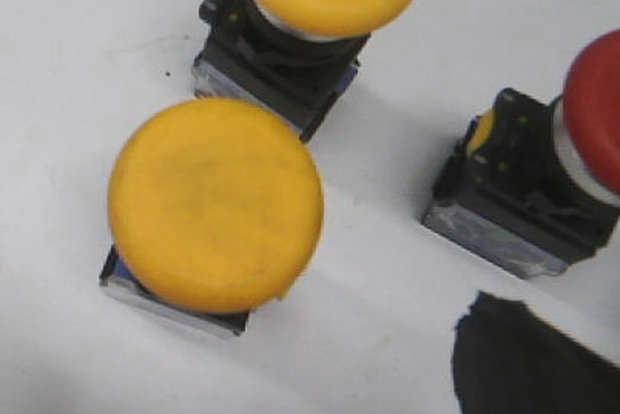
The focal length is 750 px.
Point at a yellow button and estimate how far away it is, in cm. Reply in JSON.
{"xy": [215, 195], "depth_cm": 13.2}
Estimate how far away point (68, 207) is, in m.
0.205
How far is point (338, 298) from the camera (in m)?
0.206
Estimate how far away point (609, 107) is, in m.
0.145
